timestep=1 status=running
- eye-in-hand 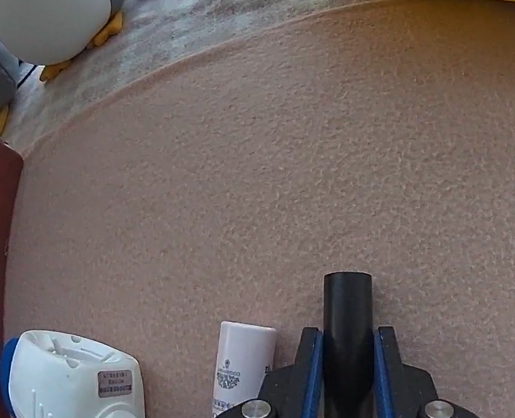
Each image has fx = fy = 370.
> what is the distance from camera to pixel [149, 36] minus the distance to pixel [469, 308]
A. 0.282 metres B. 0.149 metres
B
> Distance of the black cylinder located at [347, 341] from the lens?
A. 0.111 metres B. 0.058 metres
A
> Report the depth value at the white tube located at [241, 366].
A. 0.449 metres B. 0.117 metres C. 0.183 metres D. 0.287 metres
B
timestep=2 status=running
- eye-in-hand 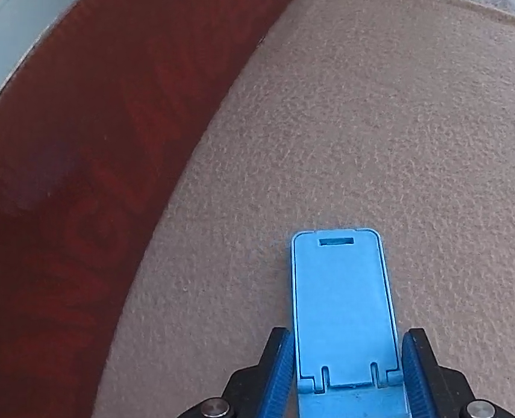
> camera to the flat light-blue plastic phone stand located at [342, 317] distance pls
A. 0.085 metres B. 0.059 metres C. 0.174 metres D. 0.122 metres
D
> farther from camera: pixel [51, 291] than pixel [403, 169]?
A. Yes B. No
B
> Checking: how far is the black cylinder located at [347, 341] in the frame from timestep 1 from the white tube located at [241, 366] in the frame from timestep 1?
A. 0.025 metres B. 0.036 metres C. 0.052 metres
B
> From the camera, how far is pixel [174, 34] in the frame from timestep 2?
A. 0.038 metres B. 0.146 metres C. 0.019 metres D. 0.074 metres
B
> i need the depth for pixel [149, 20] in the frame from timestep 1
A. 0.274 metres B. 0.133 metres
A
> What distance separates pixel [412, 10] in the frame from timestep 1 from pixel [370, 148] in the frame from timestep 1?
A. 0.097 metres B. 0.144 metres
A
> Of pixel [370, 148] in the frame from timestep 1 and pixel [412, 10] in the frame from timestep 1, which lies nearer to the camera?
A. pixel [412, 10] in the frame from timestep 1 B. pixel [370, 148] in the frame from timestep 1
B
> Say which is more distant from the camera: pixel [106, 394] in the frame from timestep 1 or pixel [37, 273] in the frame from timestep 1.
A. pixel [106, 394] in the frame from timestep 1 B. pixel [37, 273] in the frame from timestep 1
B
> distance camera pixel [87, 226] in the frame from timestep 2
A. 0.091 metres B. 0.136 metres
B
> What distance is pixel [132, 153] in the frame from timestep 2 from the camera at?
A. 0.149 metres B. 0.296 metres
A
